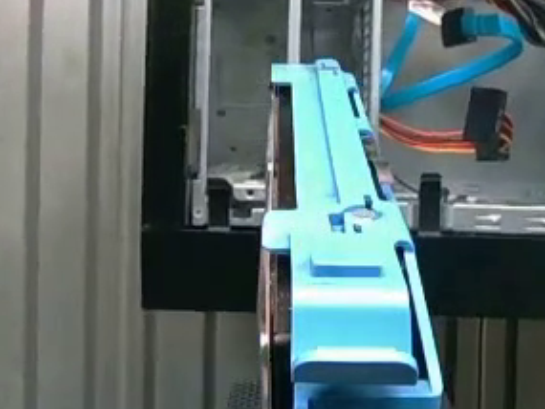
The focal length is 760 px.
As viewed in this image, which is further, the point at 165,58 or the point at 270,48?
the point at 270,48

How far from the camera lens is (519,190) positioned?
49.9 cm

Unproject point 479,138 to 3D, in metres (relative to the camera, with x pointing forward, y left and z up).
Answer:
(0.317, -0.087, 0.028)

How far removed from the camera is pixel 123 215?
505 mm

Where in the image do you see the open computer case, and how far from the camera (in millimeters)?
(178, 39), 319 millimeters

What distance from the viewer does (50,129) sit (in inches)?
19.67

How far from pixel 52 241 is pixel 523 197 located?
31.0 cm

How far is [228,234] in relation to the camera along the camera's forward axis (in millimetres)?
327

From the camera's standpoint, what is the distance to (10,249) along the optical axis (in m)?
0.509

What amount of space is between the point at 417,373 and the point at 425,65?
405mm

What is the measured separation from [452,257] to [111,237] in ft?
0.841

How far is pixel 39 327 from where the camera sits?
1.687 feet

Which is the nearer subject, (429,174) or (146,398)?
(429,174)

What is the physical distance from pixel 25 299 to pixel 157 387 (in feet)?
0.344

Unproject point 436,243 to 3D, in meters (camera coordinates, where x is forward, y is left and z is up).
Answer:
(0.326, -0.070, -0.016)

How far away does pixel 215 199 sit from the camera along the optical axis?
33.2cm

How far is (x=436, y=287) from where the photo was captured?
1.077ft
